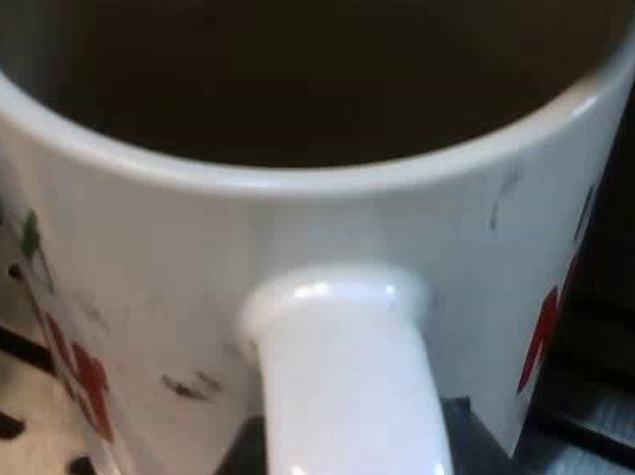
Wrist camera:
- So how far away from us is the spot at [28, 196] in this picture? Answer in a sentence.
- Along the camera's viewing axis, the spot at [28, 196] is 11.3 centimetres out.
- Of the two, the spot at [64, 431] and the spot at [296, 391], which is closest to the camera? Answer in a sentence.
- Depth-wise, of the spot at [64, 431] and the spot at [296, 391], the nearer is the spot at [296, 391].
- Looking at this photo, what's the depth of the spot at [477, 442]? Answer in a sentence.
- From where the picture was taken, the spot at [477, 442] is about 9.3 centimetres away.
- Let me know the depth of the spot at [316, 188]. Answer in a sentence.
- Judging by eye, the spot at [316, 188] is 9.7 centimetres from the camera.
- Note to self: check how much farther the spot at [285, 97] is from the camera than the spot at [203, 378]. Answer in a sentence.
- Relative to the spot at [203, 378], the spot at [285, 97] is further back by 6.9 centimetres.
